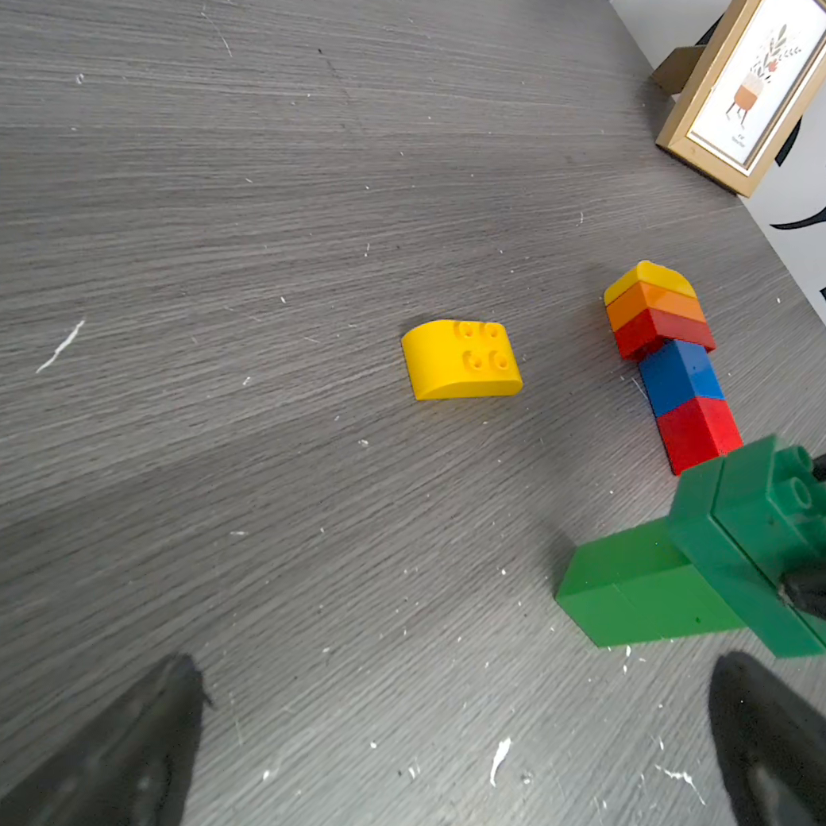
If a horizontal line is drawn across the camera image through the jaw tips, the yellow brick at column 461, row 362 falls above it.
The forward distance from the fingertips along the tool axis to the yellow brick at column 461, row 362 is 0.167 meters.
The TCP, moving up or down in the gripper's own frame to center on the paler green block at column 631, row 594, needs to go 0.078 meters down.
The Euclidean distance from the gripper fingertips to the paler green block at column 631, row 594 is 0.142 meters.
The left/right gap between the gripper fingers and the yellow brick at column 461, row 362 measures 0.007 meters to the right.
